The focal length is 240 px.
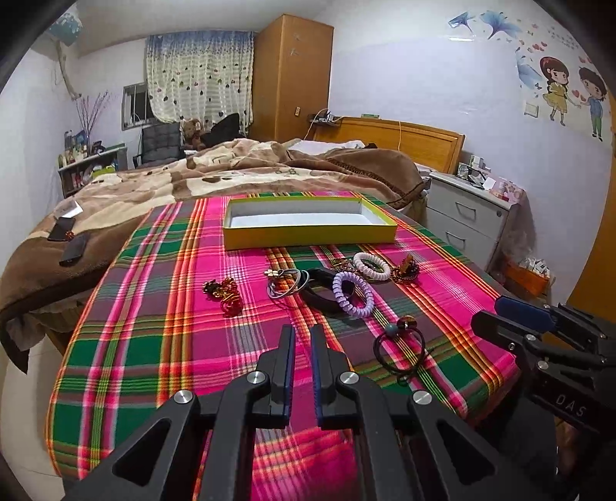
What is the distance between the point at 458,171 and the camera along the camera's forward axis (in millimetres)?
1061

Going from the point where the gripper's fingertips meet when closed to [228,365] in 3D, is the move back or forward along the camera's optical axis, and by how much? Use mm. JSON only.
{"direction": "forward", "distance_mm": 43}

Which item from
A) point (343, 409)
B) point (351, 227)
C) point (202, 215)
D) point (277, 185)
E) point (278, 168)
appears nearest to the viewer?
point (343, 409)

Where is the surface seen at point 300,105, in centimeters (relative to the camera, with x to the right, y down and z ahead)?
(-4.6, -155.5, 185.4)

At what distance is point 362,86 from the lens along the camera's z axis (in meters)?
1.52

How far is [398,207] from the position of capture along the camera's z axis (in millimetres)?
889

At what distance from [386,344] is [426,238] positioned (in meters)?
0.30

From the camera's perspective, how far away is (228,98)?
6.895 feet

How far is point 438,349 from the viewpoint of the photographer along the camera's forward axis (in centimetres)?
19.7

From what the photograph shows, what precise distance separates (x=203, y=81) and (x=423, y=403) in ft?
9.87

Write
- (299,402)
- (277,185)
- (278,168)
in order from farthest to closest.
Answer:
(278,168), (277,185), (299,402)

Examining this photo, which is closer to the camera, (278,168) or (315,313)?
(315,313)

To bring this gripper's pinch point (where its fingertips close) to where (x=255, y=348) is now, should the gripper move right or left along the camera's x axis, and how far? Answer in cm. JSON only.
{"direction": "left", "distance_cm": 4.2}

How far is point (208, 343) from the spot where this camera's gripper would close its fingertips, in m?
0.11

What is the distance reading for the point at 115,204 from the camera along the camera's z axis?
0.60 meters

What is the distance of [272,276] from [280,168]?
101.3cm

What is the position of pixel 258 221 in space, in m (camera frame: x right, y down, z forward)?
(-0.085, -0.089, 0.424)

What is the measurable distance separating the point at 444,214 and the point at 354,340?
0.95 metres

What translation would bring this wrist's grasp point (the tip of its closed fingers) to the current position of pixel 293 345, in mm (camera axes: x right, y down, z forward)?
(-5, -1, -29)

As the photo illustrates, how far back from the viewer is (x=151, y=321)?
0.652 feet

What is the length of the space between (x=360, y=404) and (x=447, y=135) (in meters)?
1.54

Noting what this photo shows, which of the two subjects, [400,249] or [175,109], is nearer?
[400,249]

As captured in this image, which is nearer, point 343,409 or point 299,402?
point 343,409

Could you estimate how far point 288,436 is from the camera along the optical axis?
0.13 meters

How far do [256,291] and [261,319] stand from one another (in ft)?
0.14

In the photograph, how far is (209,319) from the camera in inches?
8.47

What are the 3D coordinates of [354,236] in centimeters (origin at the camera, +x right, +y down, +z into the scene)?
(7.8, -5.2, 36.5)
